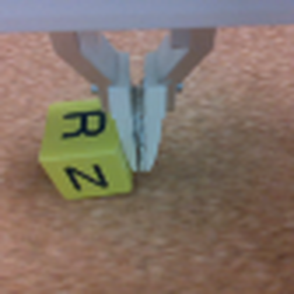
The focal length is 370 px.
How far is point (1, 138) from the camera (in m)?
0.21
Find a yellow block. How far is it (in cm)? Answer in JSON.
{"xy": [82, 152], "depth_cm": 15.4}
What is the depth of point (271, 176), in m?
0.19
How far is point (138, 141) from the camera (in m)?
0.18
